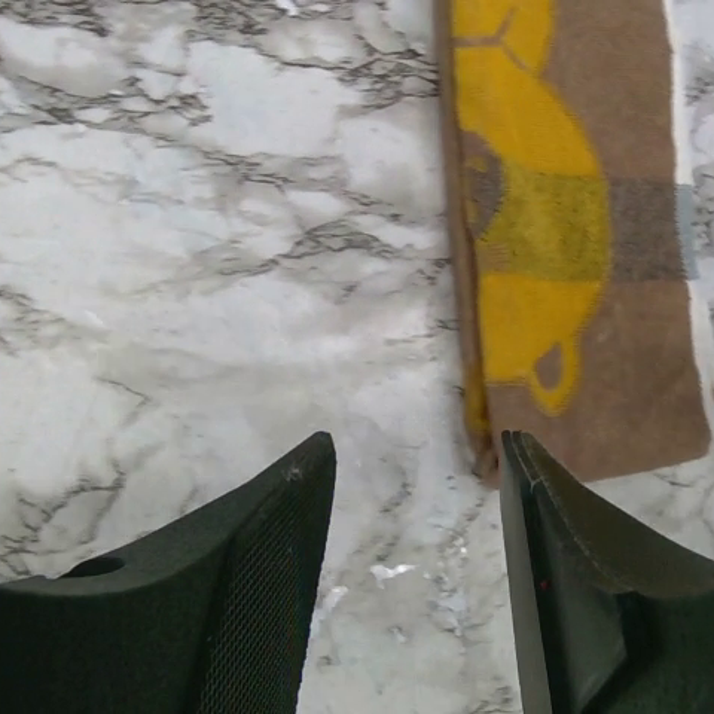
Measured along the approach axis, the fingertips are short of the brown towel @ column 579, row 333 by 11 cm.
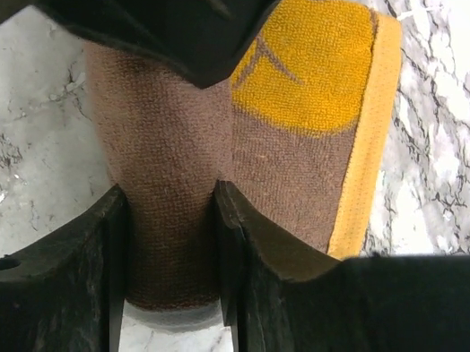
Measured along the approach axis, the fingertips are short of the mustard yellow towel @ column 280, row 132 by 3 cm.
